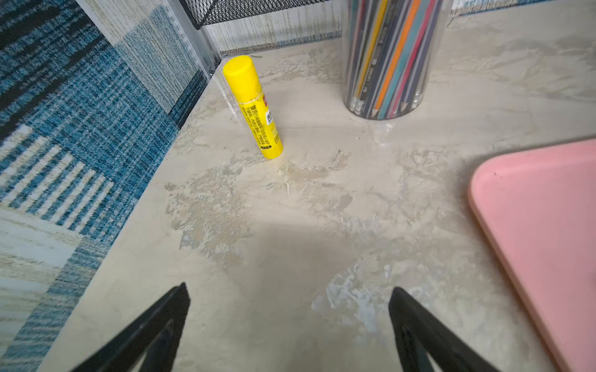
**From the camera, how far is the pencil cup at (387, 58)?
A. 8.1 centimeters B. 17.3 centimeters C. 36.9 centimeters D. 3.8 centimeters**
B

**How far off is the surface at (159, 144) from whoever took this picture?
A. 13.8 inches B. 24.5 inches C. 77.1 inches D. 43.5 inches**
A

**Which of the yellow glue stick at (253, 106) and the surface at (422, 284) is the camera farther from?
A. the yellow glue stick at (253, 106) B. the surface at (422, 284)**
A

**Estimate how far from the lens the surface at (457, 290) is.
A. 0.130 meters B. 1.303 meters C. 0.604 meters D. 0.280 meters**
A

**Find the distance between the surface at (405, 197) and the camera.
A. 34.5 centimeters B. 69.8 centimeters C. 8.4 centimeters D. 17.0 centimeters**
D

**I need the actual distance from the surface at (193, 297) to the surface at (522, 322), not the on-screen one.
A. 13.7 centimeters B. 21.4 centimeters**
B

